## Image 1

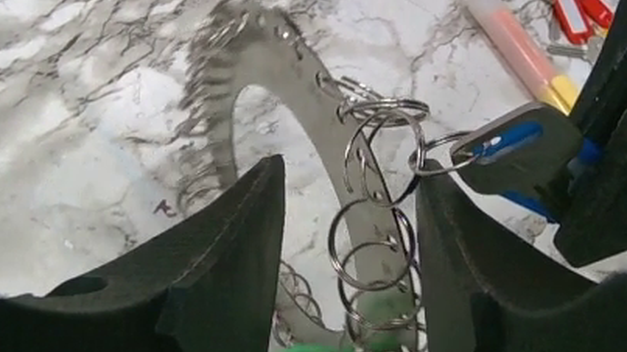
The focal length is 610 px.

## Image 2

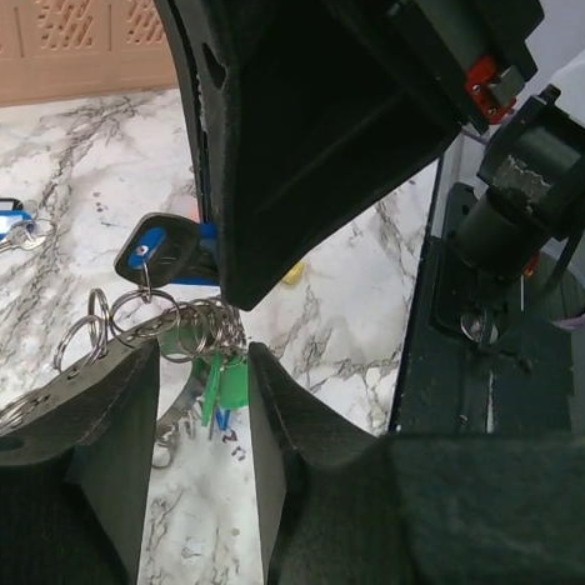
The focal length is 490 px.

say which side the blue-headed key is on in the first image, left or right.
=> right
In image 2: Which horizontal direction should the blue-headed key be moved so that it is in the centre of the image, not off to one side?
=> right
